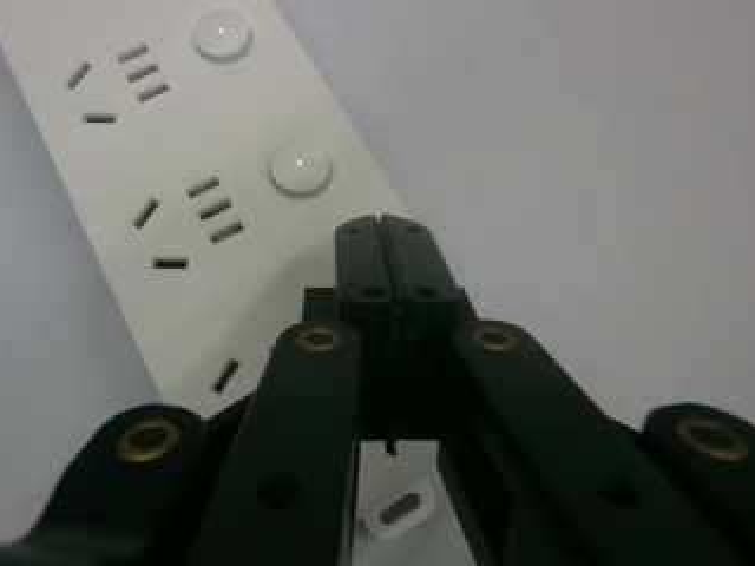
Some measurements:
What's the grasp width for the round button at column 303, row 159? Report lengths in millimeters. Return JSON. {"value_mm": 15}
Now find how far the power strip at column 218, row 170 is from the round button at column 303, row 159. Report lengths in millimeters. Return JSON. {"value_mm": 21}
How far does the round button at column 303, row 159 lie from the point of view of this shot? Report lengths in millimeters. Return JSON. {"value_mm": 124}
